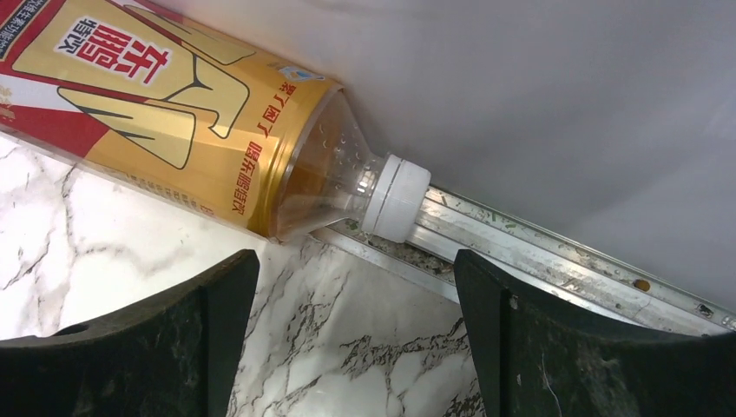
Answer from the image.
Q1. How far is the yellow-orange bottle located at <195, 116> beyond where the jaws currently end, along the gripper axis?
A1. ~1.5 cm

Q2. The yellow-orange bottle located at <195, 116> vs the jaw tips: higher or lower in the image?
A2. higher

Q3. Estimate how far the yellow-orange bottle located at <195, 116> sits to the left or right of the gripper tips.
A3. 4.7 cm to the left

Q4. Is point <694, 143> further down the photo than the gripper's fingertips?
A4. no

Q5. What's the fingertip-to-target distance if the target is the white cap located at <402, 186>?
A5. ~4.0 cm

